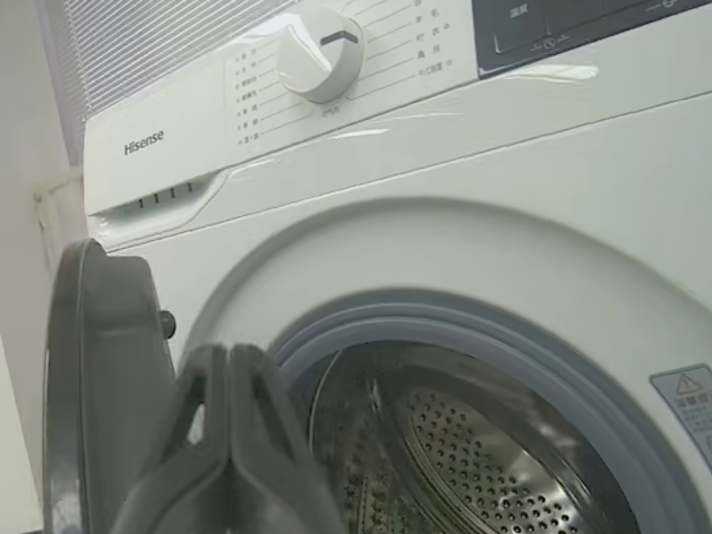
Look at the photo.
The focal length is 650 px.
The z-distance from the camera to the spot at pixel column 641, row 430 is 36.3 centimetres.
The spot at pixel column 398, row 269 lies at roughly 42.0 centimetres from the camera.
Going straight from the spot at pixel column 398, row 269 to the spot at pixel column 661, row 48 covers 17.3 centimetres.
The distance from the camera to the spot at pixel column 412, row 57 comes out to 40.2 centimetres.
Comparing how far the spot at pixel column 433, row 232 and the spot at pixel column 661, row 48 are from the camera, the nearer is the spot at pixel column 661, row 48.
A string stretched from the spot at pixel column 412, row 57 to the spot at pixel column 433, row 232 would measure 10.4 centimetres.
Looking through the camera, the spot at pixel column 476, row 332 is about 40.2 centimetres away.
